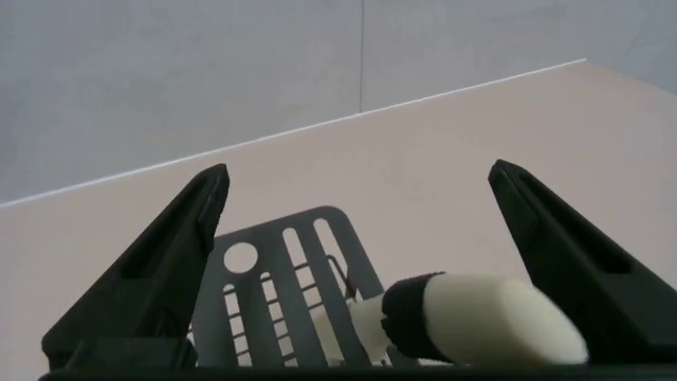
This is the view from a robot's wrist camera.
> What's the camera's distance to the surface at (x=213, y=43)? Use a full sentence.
The z-distance from the camera to the surface at (x=213, y=43) is 0.388m.
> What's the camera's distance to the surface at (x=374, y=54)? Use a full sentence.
The z-distance from the camera to the surface at (x=374, y=54) is 0.472m.
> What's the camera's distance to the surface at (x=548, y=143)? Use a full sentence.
The z-distance from the camera to the surface at (x=548, y=143) is 0.455m.
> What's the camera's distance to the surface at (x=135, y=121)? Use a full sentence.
The z-distance from the camera to the surface at (x=135, y=121) is 0.409m.
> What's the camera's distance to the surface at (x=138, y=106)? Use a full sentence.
The z-distance from the camera to the surface at (x=138, y=106) is 0.399m.
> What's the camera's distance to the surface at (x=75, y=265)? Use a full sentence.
The z-distance from the camera to the surface at (x=75, y=265) is 0.348m.
